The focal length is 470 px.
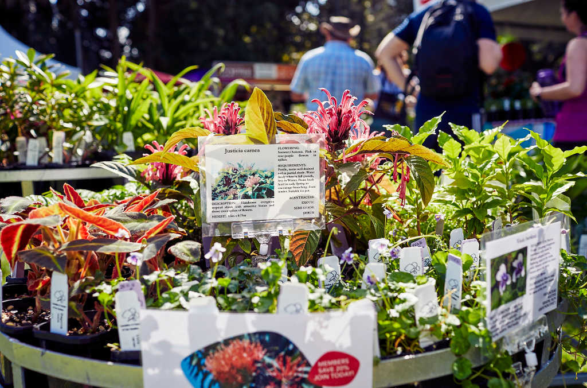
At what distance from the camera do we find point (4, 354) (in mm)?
837

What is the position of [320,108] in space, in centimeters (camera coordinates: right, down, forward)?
(6, -20, 111)

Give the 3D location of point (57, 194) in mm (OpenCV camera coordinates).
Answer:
(-521, 2, 1046)

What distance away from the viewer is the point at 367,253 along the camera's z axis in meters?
1.16

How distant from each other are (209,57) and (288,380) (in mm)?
12350

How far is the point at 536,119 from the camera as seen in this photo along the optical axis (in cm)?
466

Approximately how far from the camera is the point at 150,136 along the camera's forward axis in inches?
83.0

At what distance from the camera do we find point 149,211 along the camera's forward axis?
1.10 metres

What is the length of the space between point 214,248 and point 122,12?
1407 cm

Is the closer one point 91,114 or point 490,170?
point 490,170

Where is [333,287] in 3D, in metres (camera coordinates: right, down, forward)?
(0.08, 0.18, 0.93)

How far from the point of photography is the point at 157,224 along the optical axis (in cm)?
93

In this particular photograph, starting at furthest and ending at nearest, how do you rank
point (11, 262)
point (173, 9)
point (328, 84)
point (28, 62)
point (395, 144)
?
point (173, 9) > point (328, 84) > point (28, 62) > point (395, 144) > point (11, 262)

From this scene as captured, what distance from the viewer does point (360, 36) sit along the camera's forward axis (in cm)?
1548

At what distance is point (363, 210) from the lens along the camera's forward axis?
114 centimetres

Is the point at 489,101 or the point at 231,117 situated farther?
the point at 489,101

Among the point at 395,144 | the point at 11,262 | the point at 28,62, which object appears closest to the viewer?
the point at 11,262

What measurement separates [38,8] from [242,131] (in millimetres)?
13470

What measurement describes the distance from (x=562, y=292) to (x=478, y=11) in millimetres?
1828

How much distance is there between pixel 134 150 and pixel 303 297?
163 centimetres

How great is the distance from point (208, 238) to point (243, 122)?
0.30 m

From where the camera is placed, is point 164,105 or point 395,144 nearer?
point 395,144

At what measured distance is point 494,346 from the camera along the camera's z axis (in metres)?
0.77
